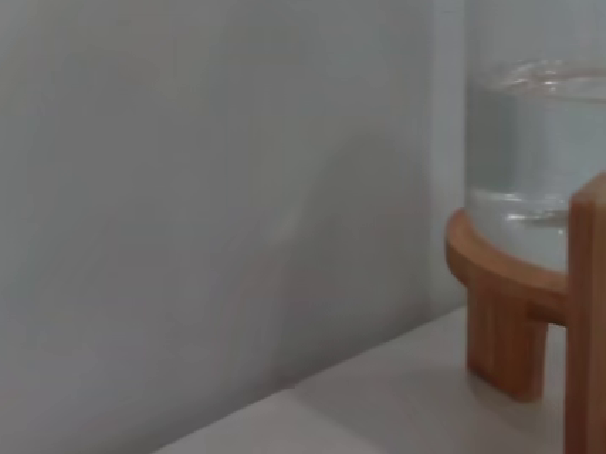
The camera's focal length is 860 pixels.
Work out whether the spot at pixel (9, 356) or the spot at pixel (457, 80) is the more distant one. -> The more distant is the spot at pixel (457, 80).
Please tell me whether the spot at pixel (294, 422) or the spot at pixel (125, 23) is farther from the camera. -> The spot at pixel (294, 422) sits farther back.
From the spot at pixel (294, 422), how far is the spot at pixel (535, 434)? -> That's roughly 10.7 cm.
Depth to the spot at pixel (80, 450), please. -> Roughly 37.2 cm from the viewpoint.
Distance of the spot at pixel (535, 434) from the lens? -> Estimated at 38.8 cm.
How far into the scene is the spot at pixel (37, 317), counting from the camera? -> It's 34.5 cm away.
